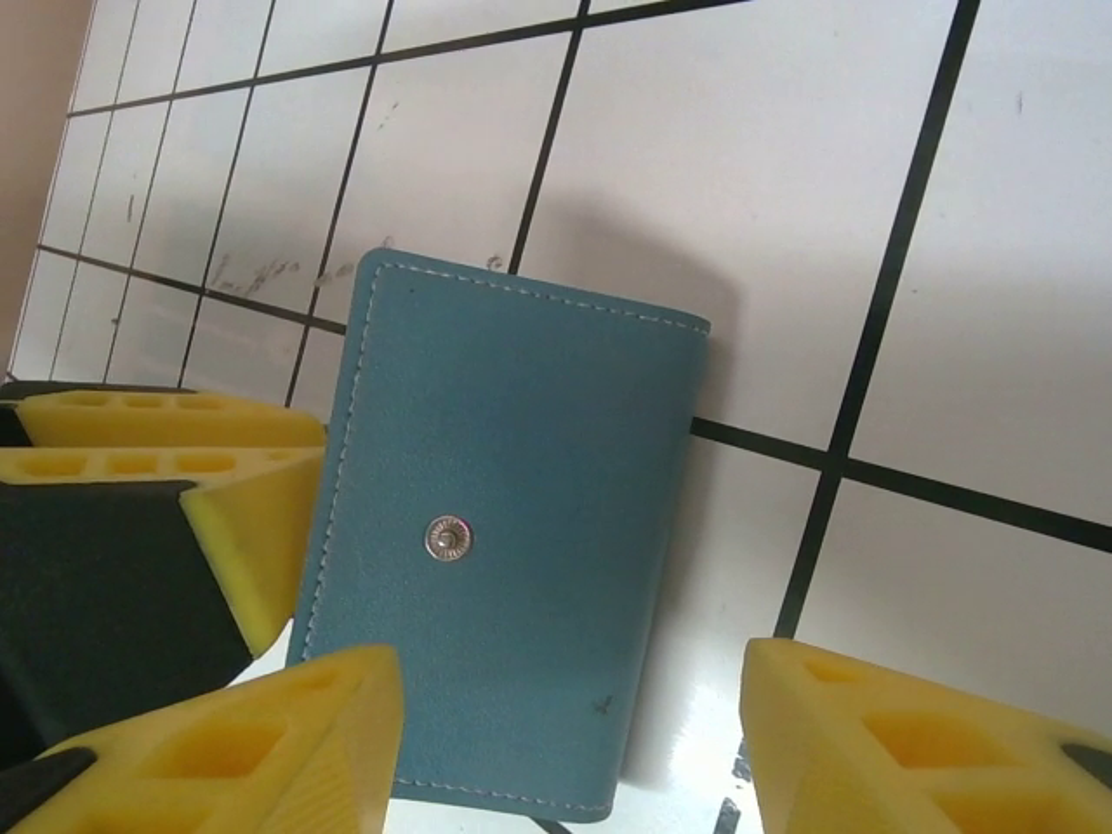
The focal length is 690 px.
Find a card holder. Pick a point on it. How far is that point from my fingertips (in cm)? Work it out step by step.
Where the fingertips would meet: pixel (570, 677), depth ~ 9.3 cm
Card holder: pixel (508, 433), depth ~ 13.2 cm
Forward = object depth - fingertip depth = 13.2 - 9.3 = 3.9 cm
Right of the fingertips ~ -1.1 cm
Down from the fingertips ~ -3.3 cm
Straight-line distance = sqrt(forward**2 + right**2 + down**2) = sqrt(3.9**2 + (-1.1)**2 + (-3.3)**2) = 5.2 cm
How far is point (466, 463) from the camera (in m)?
0.131
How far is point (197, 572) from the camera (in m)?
0.117
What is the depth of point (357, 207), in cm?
24.8
